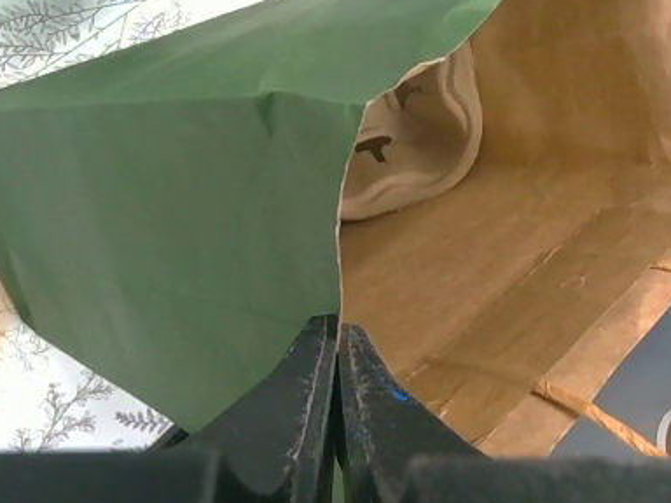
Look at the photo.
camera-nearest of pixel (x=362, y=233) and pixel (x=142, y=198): pixel (x=142, y=198)
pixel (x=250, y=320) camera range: 16.7 cm
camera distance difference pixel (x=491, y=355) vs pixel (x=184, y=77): 5.8 cm
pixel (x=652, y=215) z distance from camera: 26.4 cm
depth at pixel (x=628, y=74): 27.8 cm
